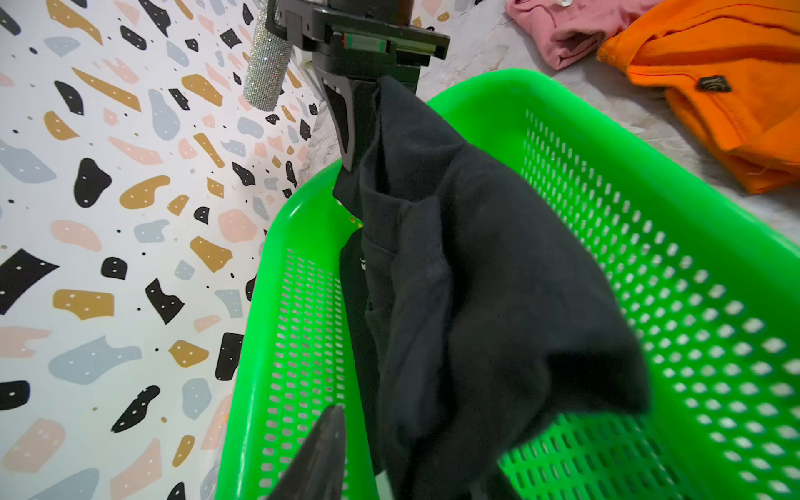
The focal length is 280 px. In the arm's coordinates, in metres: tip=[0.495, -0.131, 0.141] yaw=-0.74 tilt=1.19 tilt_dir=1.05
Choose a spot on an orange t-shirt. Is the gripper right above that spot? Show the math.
Orange t-shirt: at (718, 51)
Spot straight below the gripper: (488, 452)
Error right in the image ≈ 0.249 m
Error up in the image ≈ 0.255 m
Image right, in the arm's axes = (cos(yaw), sin(yaw)) = (cos(-0.74), sin(-0.74)) = (0.738, -0.674)
Image up, in the arm's axes = (-sin(yaw), cos(yaw)) = (0.674, 0.738)
Move = error right · image right + error up · image up = 0.249 · (0.738, -0.674) + 0.255 · (0.674, 0.738) = (0.356, 0.020) m
Goal = tip + move = (0.495, -0.131) + (0.356, 0.020) = (0.851, -0.111) m
Length of the move = √(0.356² + 0.020²) = 0.357 m
Lined up (within 0.02 m)? 0.357 ≥ 0.02, so no
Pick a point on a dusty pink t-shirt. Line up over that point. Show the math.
Dusty pink t-shirt: at (568, 30)
Spot straight below the gripper: (488, 452)
Error right in the image ≈ 0.177 m
Error up in the image ≈ 0.371 m
Image right, in the arm's axes = (cos(yaw), sin(yaw)) = (cos(-0.74), sin(-0.74)) = (0.738, -0.674)
Image up, in the arm's axes = (-sin(yaw), cos(yaw)) = (0.674, 0.738)
Move = error right · image right + error up · image up = 0.177 · (0.738, -0.674) + 0.371 · (0.674, 0.738) = (0.381, 0.154) m
Goal = tip + move = (0.495, -0.131) + (0.381, 0.154) = (0.876, 0.023) m
Length of the move = √(0.381² + 0.154²) = 0.411 m
Already lined up (within 0.02 m)? 0.411 ≥ 0.02, so no
